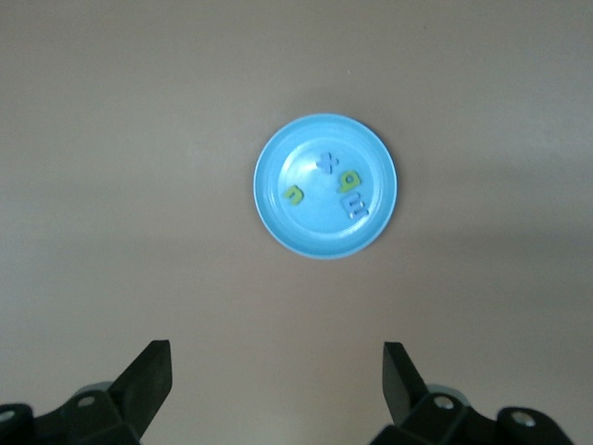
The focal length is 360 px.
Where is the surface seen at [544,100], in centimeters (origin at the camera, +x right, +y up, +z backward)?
(31.1, 16.0, -45.3)

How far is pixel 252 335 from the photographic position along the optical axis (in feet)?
1.925

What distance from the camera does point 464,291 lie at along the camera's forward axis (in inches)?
20.24

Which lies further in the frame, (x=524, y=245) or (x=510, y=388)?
(x=510, y=388)

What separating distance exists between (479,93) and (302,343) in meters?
0.441

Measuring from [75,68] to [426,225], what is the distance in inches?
23.18

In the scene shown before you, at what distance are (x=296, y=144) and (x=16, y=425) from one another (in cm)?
45.5

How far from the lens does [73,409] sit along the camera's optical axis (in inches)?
3.96

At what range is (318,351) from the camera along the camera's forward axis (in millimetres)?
572

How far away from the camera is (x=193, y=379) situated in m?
0.624

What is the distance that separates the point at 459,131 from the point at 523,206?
0.133 metres

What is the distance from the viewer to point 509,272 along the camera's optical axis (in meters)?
0.499

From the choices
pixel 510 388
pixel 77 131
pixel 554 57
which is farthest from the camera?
pixel 77 131

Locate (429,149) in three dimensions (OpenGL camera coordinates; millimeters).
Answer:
(177, 104, -487)

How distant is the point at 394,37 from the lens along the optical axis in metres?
0.471

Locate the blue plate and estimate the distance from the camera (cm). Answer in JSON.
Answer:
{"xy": [306, 227], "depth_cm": 53.2}

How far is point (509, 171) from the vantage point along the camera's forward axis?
47.5cm

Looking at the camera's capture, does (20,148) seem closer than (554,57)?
No
